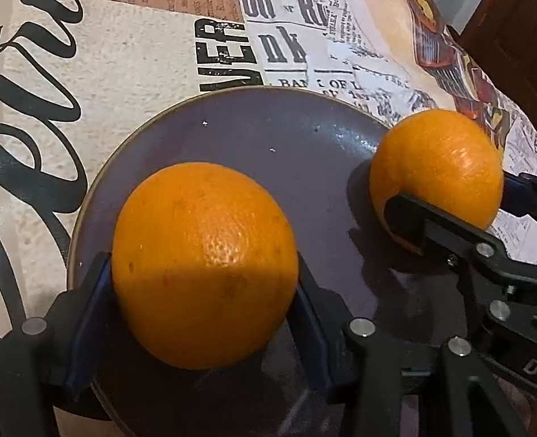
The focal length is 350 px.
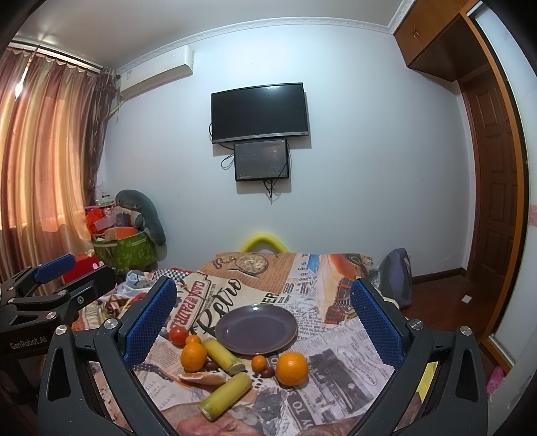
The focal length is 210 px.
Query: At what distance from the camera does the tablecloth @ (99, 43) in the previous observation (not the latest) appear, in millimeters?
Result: 183 millimeters
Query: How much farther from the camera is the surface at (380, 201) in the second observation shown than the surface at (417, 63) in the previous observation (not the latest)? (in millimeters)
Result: 1142 millimeters
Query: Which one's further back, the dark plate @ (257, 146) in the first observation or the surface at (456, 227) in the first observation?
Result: the dark plate @ (257, 146) in the first observation
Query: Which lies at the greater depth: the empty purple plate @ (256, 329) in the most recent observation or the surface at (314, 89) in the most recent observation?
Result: the surface at (314, 89) in the most recent observation
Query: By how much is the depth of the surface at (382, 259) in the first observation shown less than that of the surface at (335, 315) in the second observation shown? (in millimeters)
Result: 310 millimeters
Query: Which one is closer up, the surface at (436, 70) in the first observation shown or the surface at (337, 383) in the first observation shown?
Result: the surface at (337, 383) in the first observation shown
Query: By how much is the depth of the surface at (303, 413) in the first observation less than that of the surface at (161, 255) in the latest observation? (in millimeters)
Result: 1653 millimeters
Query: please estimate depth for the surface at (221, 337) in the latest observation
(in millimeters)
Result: 417 millimeters
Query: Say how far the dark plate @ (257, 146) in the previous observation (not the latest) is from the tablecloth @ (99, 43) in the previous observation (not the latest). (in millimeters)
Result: 126 millimeters
